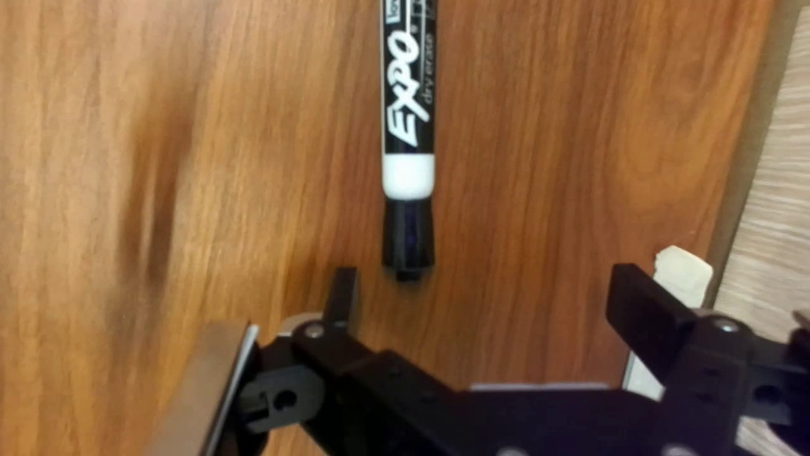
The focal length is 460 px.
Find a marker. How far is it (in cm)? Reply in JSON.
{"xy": [417, 100], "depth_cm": 14.1}
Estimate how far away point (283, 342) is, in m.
0.117
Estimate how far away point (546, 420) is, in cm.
8.2
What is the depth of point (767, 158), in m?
0.169
